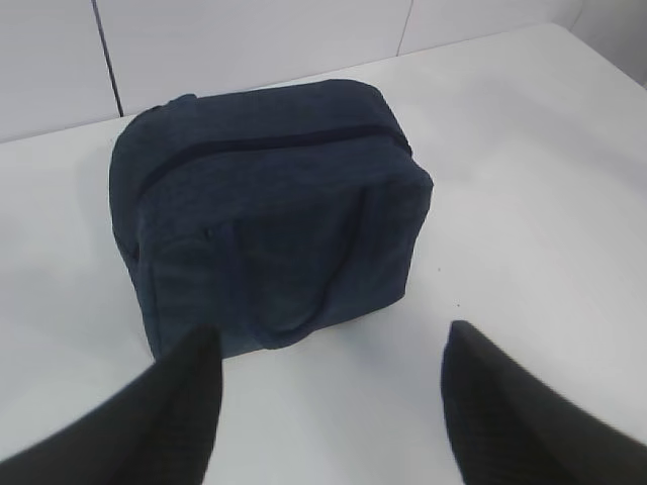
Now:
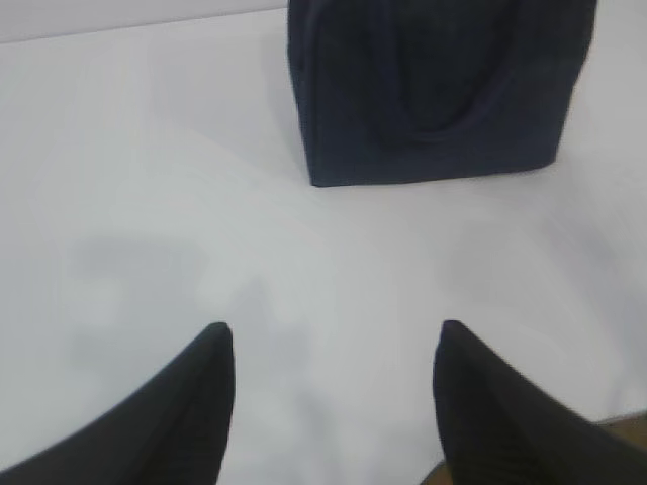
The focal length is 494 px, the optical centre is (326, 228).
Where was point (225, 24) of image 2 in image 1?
out of view
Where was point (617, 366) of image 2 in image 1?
out of view
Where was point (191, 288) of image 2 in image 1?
out of view
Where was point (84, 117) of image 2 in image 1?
out of view
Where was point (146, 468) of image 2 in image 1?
on the gripper
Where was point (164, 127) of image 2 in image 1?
out of view
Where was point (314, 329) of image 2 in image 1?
out of view
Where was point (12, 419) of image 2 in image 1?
out of view
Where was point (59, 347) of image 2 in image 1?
out of view
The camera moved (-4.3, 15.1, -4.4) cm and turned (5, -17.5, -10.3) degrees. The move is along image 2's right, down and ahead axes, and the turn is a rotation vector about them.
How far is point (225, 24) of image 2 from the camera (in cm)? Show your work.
Same point in image 1: out of view, so can't triangulate
Depth ≈ 50.7 cm
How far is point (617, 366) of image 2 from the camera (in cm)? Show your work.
Same point in image 1: out of view, so can't triangulate
Depth ≈ 29.8 cm
